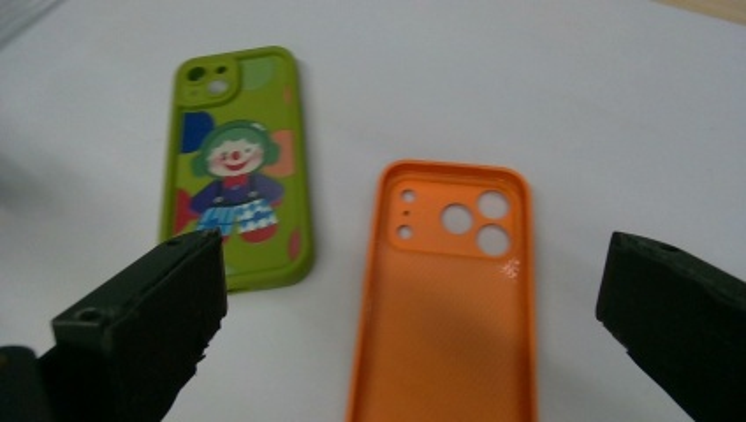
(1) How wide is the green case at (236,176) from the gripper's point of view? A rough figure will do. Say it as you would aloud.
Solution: Seven centimetres.
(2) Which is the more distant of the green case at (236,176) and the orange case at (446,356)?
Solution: The green case.
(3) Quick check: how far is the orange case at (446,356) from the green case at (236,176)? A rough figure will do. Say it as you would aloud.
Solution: Fourteen centimetres.
